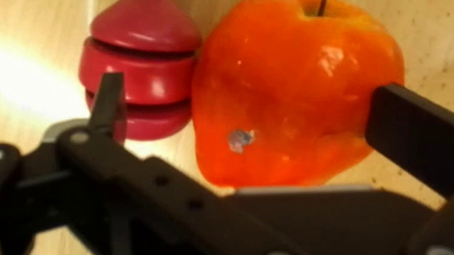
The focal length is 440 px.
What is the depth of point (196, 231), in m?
0.073
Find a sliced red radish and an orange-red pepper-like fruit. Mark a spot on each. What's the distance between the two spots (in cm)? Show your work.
Sliced red radish: at (140, 72), depth: about 16.9 cm
Orange-red pepper-like fruit: at (293, 60), depth: about 14.3 cm
Offset in the image plane: about 5.2 cm
Depth offset = 16.9 - 14.3 = 2.6 cm
Straight-line distance = sqrt(offset in the image plane^2 + depth offset^2) = sqrt(5.2^2 + 2.6^2) = 5.8 cm
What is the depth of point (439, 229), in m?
0.073
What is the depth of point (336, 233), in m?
0.081
